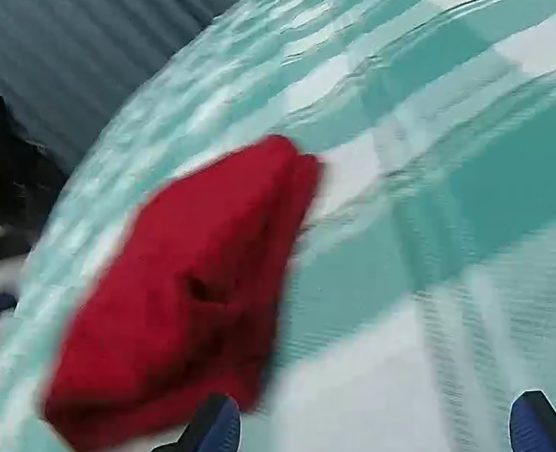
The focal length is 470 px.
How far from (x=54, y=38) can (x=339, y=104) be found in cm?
247.7

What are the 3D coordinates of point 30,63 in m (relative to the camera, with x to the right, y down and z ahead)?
(-1.443, -0.935, 2.297)

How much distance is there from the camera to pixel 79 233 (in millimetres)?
779

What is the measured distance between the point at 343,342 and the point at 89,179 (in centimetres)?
112.0

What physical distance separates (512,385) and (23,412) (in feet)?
1.74

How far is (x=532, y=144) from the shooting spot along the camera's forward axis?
0.17 m

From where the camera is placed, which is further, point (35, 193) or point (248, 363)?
point (35, 193)

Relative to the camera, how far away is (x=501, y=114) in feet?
0.67

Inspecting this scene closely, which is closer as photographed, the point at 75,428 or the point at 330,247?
the point at 330,247

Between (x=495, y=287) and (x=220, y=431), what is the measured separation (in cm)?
10.2

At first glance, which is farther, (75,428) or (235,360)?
(75,428)

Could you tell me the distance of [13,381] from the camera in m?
0.58

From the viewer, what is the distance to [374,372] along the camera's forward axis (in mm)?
160

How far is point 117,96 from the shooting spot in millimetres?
2468

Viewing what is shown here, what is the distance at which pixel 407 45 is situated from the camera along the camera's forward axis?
34.1cm

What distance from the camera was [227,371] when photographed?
0.716ft

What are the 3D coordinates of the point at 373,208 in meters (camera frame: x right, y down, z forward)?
(0.047, -0.009, 0.230)

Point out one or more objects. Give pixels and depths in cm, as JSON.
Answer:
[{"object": "folded garment", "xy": [190, 294], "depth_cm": 24.6}]
